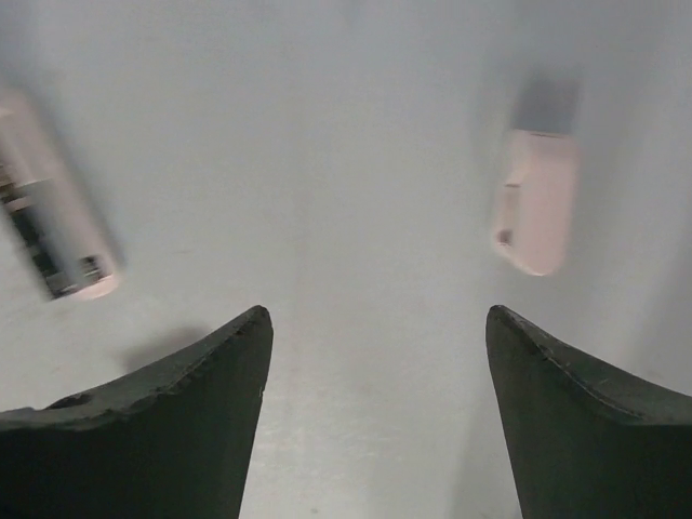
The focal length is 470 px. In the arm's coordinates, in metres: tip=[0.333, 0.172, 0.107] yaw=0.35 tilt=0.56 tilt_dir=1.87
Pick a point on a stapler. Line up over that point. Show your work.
Stapler: pixel (544, 205)
Going straight down, the gripper lands at: (373, 232)
Gap right in the image ≈ 0.079 m
Gap up in the image ≈ 0.019 m
Image right, in the arm's axes = (cos(yaw), sin(yaw)) = (cos(0.35), sin(0.35)) = (0.939, 0.343)
Image up, in the arm's axes = (-sin(yaw), cos(yaw)) = (-0.343, 0.939)
Move = gap right × image right + gap up × image up = 0.079 × (0.939, 0.343) + 0.019 × (-0.343, 0.939) = (0.068, 0.045) m
New position = tip + move = (0.333, 0.172) + (0.068, 0.045) = (0.401, 0.217) m
Distance to move = √(0.068² + 0.045²) = 0.082 m
Lined up to begin with (within 0.02 m)? 0.082 ≥ 0.02, so no
